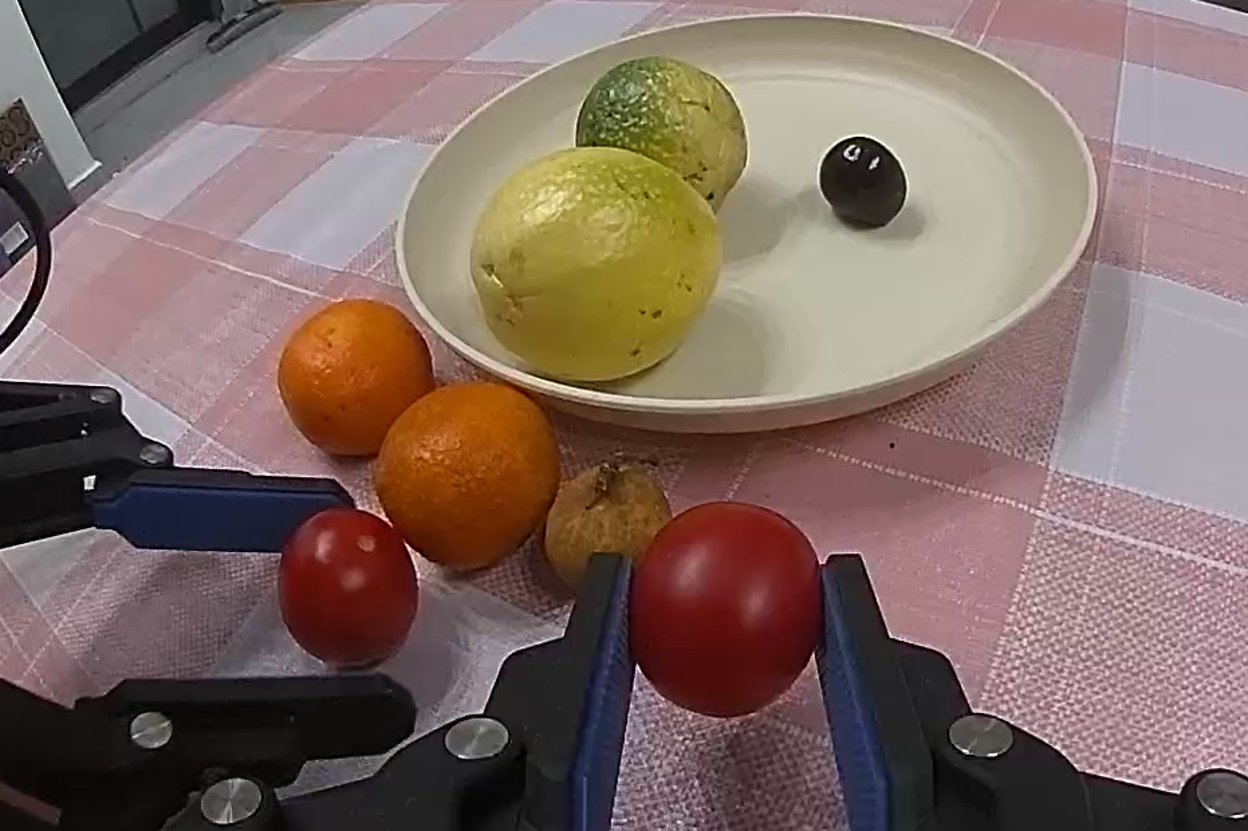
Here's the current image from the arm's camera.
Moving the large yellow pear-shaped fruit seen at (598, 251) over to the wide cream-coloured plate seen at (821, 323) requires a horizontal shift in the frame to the right.
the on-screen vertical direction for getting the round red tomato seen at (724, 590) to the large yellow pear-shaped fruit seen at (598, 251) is up
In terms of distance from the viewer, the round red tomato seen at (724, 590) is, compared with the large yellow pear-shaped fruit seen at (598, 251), closer.
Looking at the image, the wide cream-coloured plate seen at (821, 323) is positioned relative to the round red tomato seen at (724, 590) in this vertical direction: up.
